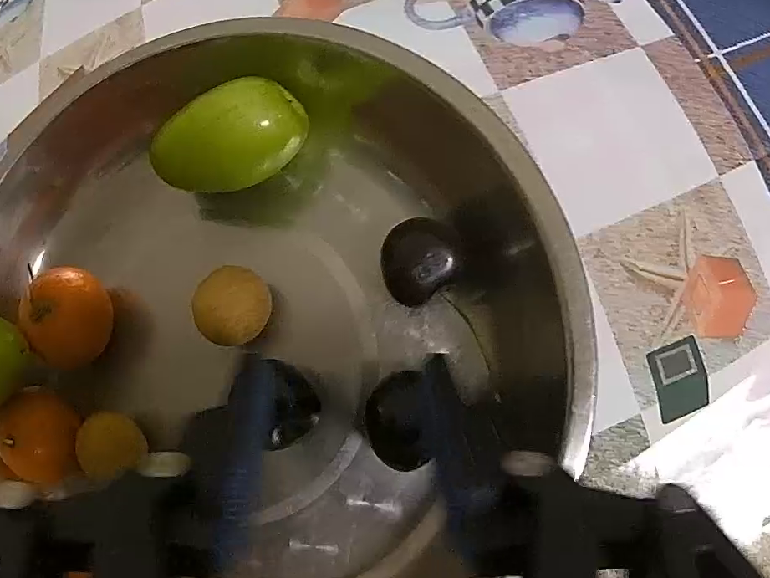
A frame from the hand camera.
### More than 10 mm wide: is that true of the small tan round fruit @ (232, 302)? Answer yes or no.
Yes

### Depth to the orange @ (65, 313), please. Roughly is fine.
About 155 mm

